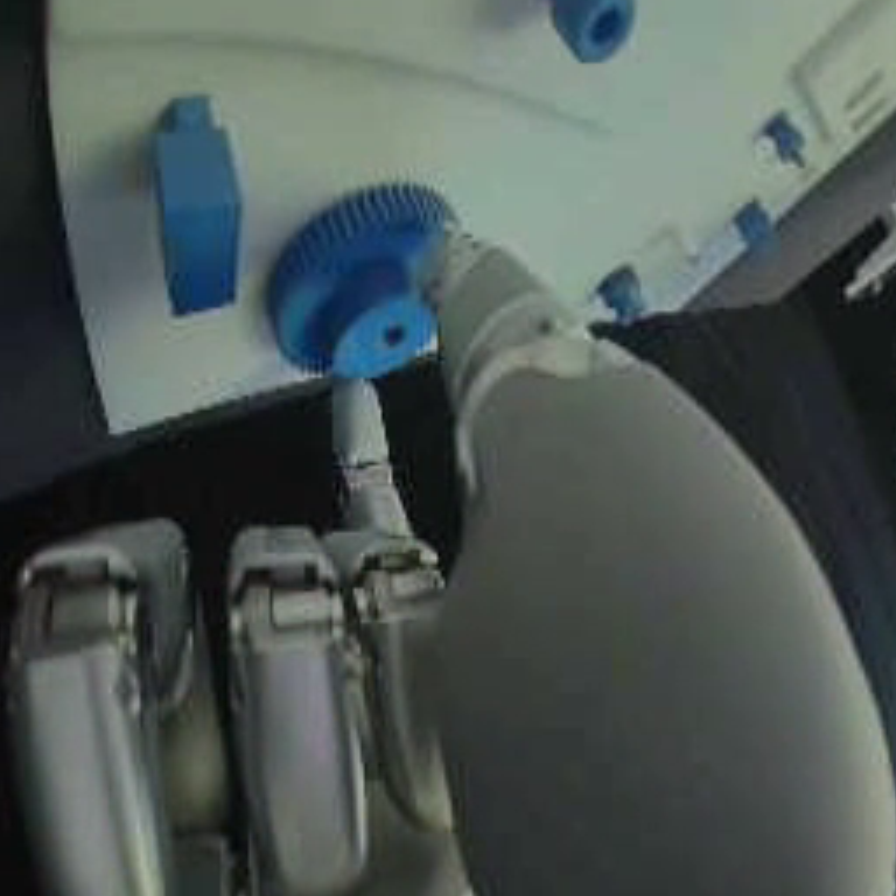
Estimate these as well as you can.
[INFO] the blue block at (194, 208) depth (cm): 6.0
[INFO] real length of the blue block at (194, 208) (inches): 1.2
